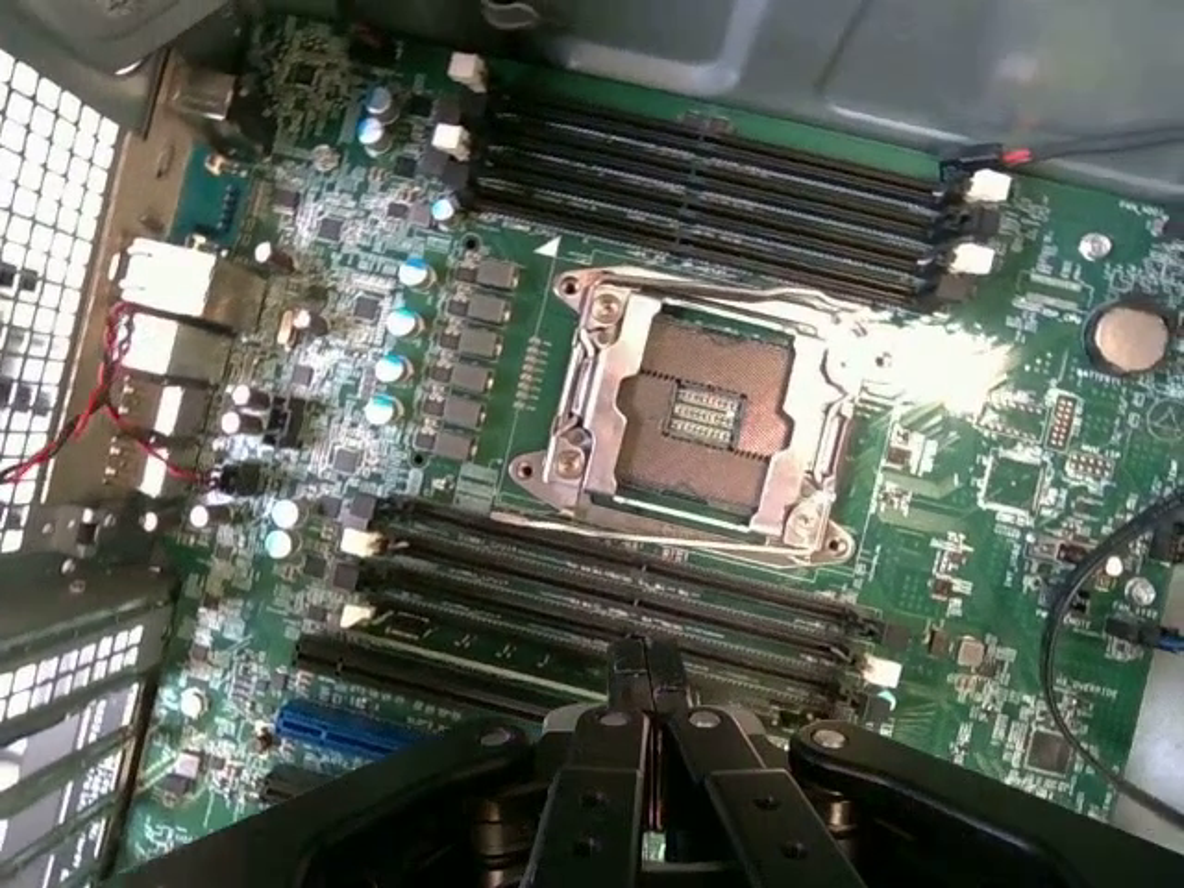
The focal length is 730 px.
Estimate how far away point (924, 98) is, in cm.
18.9
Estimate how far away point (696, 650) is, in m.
0.210
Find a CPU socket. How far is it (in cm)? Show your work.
Pixel: (694, 417)
Edges: (565, 386), (846, 433)
Apparent size = sqrt((846 - 565)^2 + (433 - 386)^2) = 285 px
Actual size: about 8.2 cm
Depth = focal length * actual size / apparent size = 730 * 8.2 / 285 = 21.0 cm
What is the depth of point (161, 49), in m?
0.186
